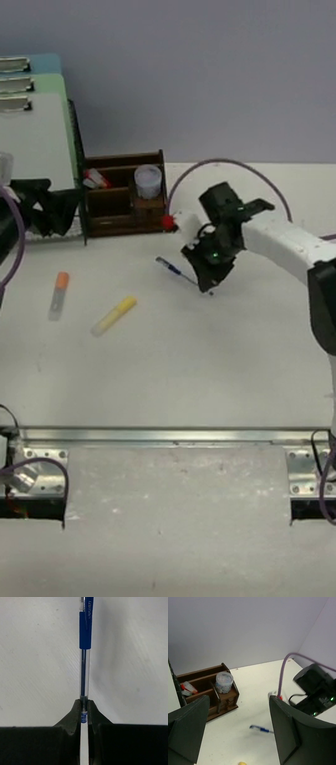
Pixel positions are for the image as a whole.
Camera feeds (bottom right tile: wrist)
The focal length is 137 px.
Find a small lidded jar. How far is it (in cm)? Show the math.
Position in the image: (224, 682)
Endpoints: (223, 693), (225, 671)
Size in the image = √((225 − 223)² + (693 − 671)²) = 22 px
Actual size ≈ 7.8 cm
Distance from the camera = focal length × actual size / size in the image = 137 × 7.8 / 22 = 48.6 cm
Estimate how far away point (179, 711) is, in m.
0.096
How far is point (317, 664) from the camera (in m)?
0.864
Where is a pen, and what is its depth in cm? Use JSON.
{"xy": [262, 729], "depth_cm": 50.0}
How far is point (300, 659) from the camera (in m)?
0.965
